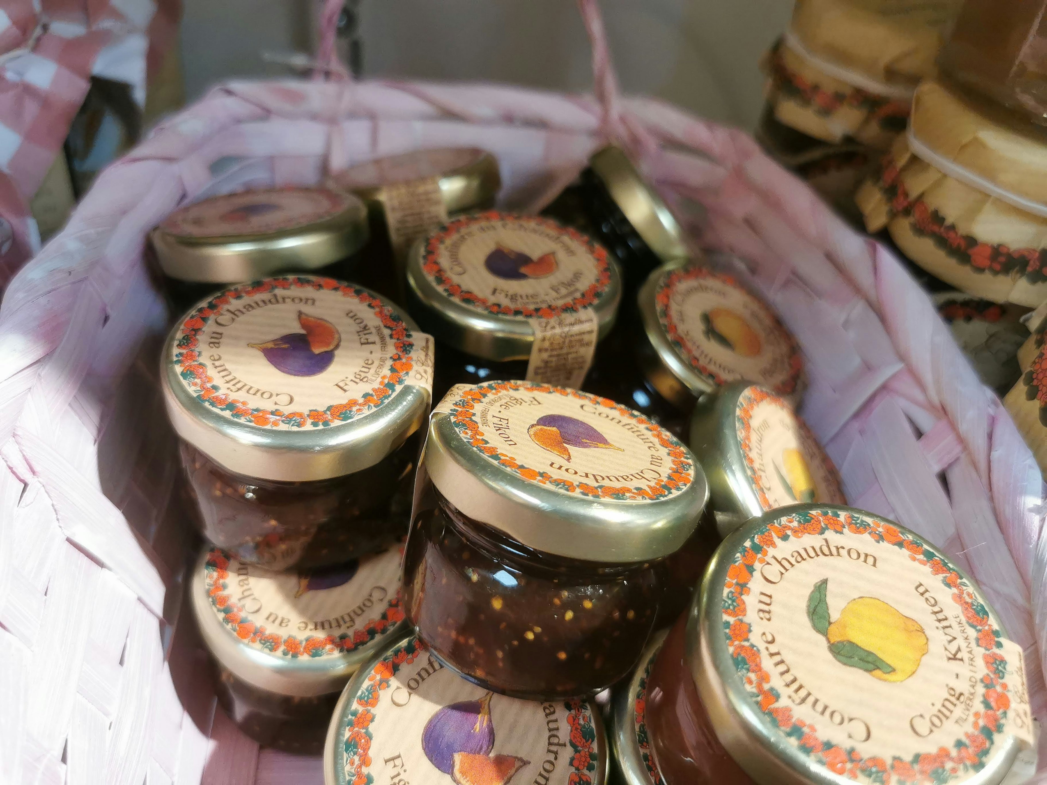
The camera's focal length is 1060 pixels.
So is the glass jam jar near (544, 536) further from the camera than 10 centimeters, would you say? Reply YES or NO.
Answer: YES
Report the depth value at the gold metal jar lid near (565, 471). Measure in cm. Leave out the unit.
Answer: 16.6
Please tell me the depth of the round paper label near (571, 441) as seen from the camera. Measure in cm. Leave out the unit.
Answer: 17.6
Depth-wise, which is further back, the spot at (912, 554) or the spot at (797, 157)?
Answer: spot at (797, 157)
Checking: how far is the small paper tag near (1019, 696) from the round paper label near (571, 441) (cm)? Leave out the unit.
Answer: 7.8
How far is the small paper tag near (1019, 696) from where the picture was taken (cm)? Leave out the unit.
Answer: 15.6
